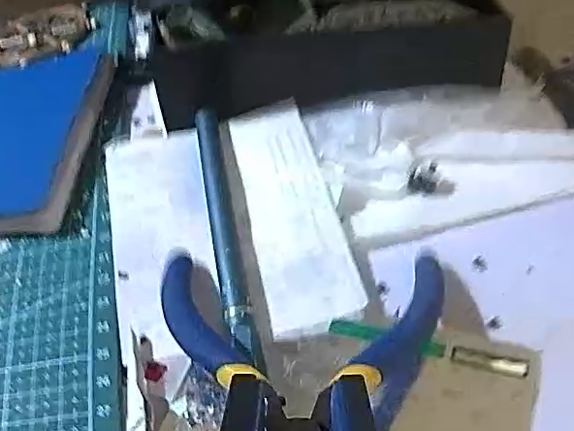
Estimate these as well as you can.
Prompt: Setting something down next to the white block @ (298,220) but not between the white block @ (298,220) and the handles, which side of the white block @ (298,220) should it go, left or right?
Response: right

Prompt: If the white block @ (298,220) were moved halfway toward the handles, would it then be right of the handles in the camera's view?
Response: yes

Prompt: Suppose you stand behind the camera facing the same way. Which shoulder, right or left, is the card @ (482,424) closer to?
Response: right

